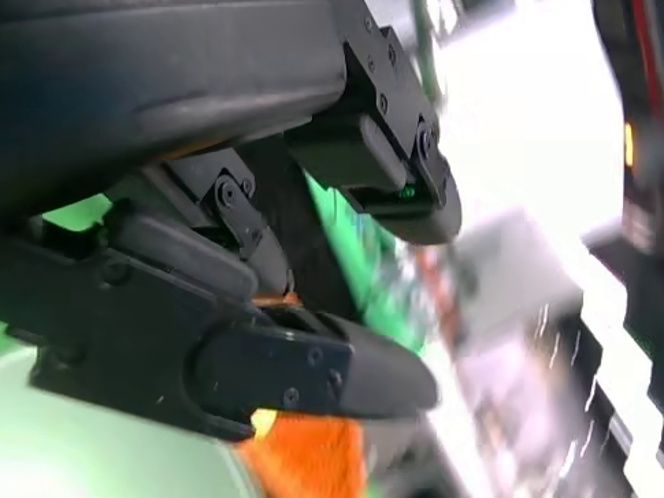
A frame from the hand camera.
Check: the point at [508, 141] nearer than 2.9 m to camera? Yes
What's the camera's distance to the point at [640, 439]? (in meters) 4.42
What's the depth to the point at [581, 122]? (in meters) 2.10
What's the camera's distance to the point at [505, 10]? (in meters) 1.61
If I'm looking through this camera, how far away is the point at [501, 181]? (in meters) 2.21
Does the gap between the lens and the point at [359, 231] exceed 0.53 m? Yes
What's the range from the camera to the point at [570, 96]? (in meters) 2.09
